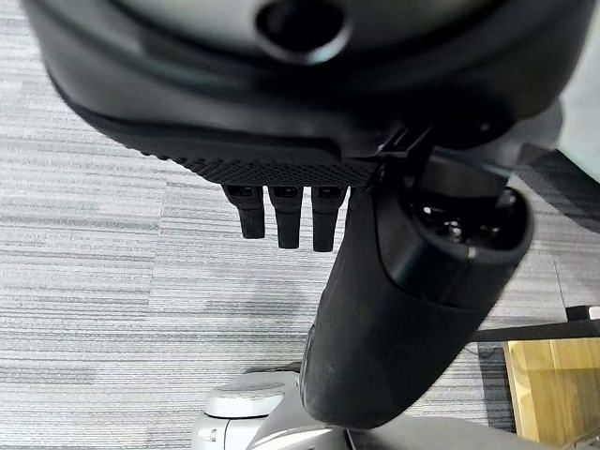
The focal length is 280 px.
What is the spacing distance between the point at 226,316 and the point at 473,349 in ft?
1.75

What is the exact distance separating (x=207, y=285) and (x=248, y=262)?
0.09 meters

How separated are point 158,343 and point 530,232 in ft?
2.07

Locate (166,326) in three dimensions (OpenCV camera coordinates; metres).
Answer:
(-0.288, 0.177, 0.555)

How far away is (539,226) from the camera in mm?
709

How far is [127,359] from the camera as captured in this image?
53.5cm

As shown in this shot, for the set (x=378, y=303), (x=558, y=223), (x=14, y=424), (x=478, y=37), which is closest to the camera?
(x=478, y=37)

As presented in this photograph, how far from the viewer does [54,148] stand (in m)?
0.59

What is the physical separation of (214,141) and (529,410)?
2.274 feet

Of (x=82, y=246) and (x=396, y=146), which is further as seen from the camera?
(x=82, y=246)

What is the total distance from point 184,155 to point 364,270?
2.08 inches

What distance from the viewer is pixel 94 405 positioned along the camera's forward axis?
513 mm

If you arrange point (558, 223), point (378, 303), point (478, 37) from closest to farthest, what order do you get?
point (478, 37) → point (378, 303) → point (558, 223)

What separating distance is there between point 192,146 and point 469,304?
0.236ft

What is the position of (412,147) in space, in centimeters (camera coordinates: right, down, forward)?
(2.2, -1.9, 6.2)

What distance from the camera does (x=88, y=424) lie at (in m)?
0.51

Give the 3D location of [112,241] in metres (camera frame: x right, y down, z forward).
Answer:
(-0.406, 0.011, 0.571)

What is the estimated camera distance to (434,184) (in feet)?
0.20

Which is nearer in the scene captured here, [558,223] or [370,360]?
[370,360]

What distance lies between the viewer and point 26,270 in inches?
21.27

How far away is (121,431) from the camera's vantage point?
510 millimetres

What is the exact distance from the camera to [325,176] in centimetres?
8.1

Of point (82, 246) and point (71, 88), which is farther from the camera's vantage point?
point (82, 246)
